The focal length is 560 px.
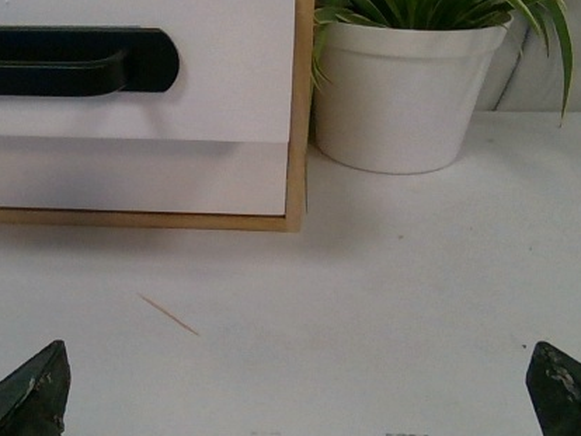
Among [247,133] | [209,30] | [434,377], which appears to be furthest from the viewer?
[434,377]

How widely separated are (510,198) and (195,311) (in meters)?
0.297

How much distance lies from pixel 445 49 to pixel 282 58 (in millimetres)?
233

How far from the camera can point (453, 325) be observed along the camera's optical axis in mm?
346

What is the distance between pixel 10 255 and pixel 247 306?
0.589ft

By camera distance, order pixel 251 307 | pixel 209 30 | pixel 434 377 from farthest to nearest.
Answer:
pixel 251 307 → pixel 434 377 → pixel 209 30

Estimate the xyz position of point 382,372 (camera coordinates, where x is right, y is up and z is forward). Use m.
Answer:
(0.050, -0.084, 0.308)

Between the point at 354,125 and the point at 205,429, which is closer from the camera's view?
the point at 205,429

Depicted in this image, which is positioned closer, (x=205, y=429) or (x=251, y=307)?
(x=205, y=429)

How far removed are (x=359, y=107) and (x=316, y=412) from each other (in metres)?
0.289

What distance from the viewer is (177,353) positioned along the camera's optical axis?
31.1cm

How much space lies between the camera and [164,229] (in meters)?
0.422

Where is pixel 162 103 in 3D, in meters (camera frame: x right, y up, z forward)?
(-0.062, 0.055, 0.266)

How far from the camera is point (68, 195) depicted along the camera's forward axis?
409mm

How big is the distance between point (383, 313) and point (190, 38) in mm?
201

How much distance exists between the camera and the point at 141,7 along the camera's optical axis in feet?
0.806

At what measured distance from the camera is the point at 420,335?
336mm

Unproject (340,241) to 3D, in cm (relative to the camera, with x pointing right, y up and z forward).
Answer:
(3.6, -1.8, 41.9)

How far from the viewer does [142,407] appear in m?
0.277

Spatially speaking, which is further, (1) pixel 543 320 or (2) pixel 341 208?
(2) pixel 341 208

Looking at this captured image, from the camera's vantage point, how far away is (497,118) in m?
0.656

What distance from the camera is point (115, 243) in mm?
403

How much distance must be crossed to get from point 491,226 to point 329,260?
0.468ft
